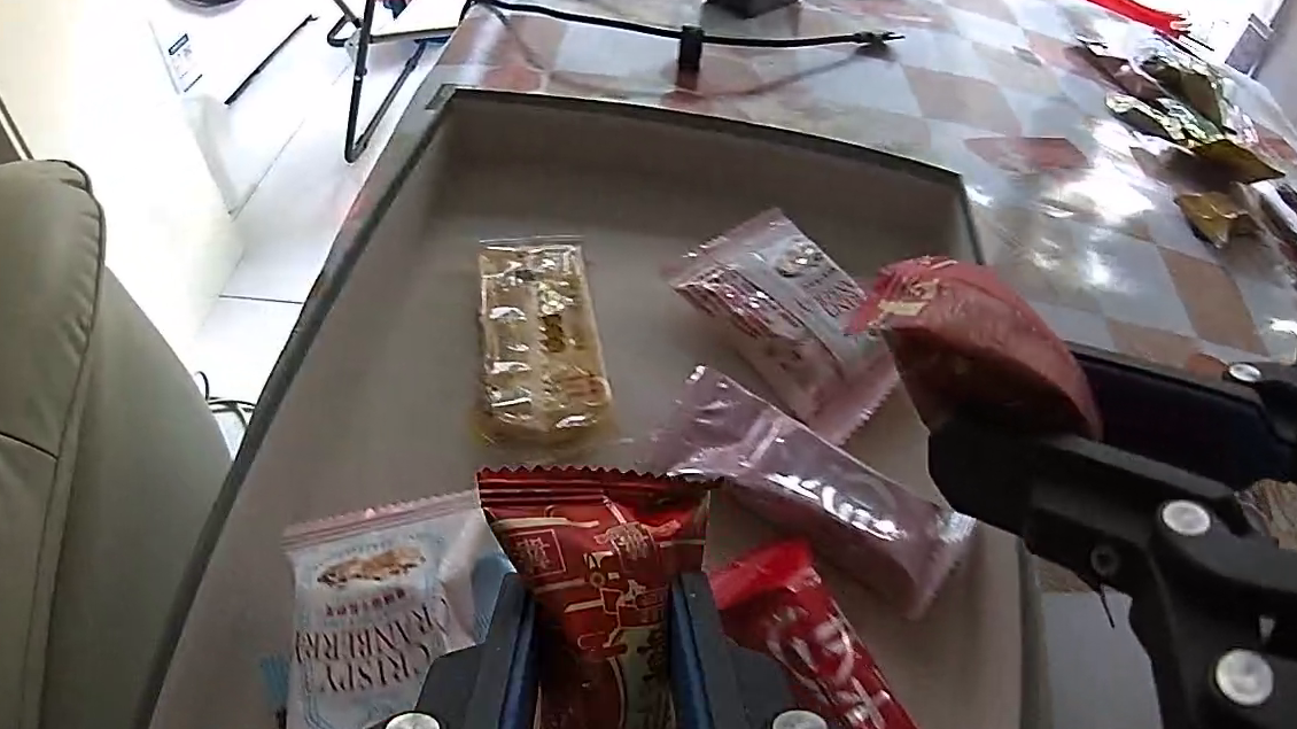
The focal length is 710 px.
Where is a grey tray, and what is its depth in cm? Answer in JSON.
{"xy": [689, 125], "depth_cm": 25.2}
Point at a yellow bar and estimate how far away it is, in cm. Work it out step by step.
Pixel: (540, 343)
Opposite edges: (479, 342), (600, 340)
Size in the image = √((600 − 479)² + (342 − 340)²) = 121 px
True size ≈ 3.7 cm
Depth = focal length × true size ÷ size in the image = 710 × 3.7 ÷ 121 = 21.7 cm
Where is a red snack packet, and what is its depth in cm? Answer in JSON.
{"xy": [603, 613], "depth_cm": 10.6}
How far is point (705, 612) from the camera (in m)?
0.10
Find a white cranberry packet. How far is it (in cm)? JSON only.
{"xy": [362, 613], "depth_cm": 14.3}
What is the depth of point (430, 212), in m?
0.26
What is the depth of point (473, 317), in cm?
23.5
